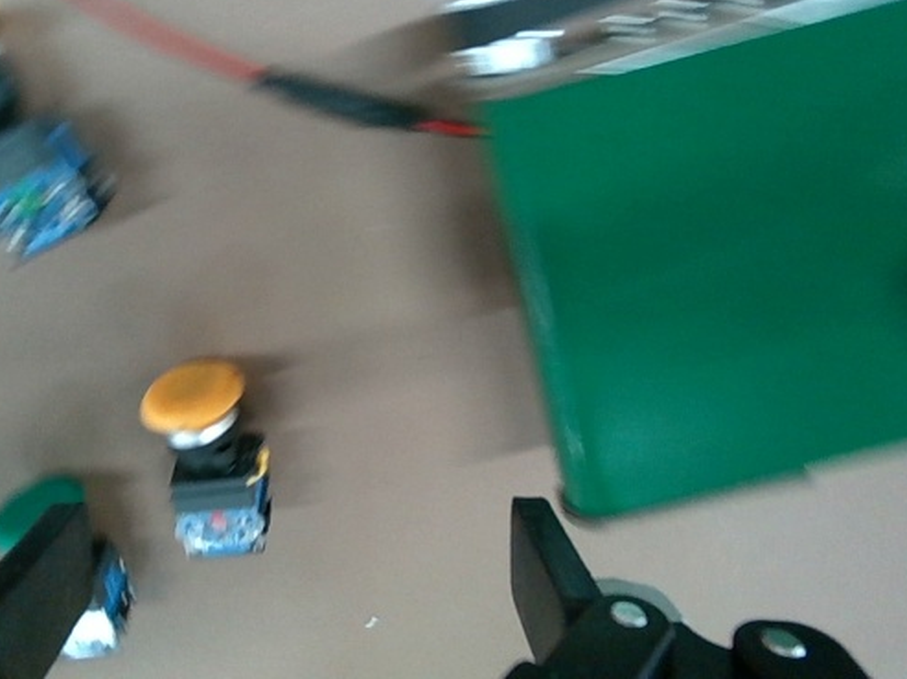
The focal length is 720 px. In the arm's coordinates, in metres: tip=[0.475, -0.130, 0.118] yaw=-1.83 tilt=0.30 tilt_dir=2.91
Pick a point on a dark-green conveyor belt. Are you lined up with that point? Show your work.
Dark-green conveyor belt: pixel (712, 256)
Spot straight below the gripper: (319, 280)
Offset right in the picture ≈ 0.118 m
Offset up in the picture ≈ 0.036 m
Picture right, in the arm's axes = (cos(yaw), sin(yaw)) = (cos(-1.83), sin(-1.83)) = (-0.256, -0.967)
Picture up, in the arm's axes = (-sin(yaw), cos(yaw)) = (0.967, -0.256)
Move = offset right × picture right + offset up × picture up = 0.118 × (-0.256, -0.967) + 0.036 × (0.967, -0.256) = (0.005, -0.123) m
New position = tip + move = (0.475, -0.130) + (0.005, -0.123) = (0.480, -0.253) m
Length of the move = √(0.005² + (-0.123)²) = 0.123 m
Lined up (within 0.02 m)? 0.123 ≥ 0.02, so no
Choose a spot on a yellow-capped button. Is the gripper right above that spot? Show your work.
Yellow-capped button: pixel (203, 444)
Spot straight below the gripper: (319, 280)
Offset right in the picture ≈ -0.047 m
Offset up in the picture ≈ -0.055 m
Picture right, in the arm's axes = (cos(yaw), sin(yaw)) = (cos(-1.83), sin(-1.83)) = (-0.256, -0.967)
Picture up, in the arm's axes = (-sin(yaw), cos(yaw)) = (0.967, -0.256)
Move = offset right × picture right + offset up × picture up = -0.047 × (-0.256, -0.967) + (-0.055) × (0.967, -0.256) = (-0.041, 0.060) m
New position = tip + move = (0.475, -0.130) + (-0.041, 0.060) = (0.434, -0.070) m
Length of the move = √((-0.041)² + 0.060²) = 0.073 m
Lined up (within 0.02 m)? 0.073 ≥ 0.02, so no
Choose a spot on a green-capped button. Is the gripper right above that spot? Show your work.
Green-capped button: pixel (24, 506)
Spot straight below the gripper: (319, 280)
Offset right in the picture ≈ -0.127 m
Offset up in the picture ≈ -0.092 m
Picture right, in the arm's axes = (cos(yaw), sin(yaw)) = (cos(-1.83), sin(-1.83)) = (-0.256, -0.967)
Picture up, in the arm's axes = (-sin(yaw), cos(yaw)) = (0.967, -0.256)
Move = offset right × picture right + offset up × picture up = -0.127 × (-0.256, -0.967) + (-0.092) × (0.967, -0.256) = (-0.056, 0.146) m
New position = tip + move = (0.475, -0.130) + (-0.056, 0.146) = (0.419, 0.016) m
Length of the move = √((-0.056)² + 0.146²) = 0.156 m
Lined up (within 0.02 m)? 0.156 ≥ 0.02, so no
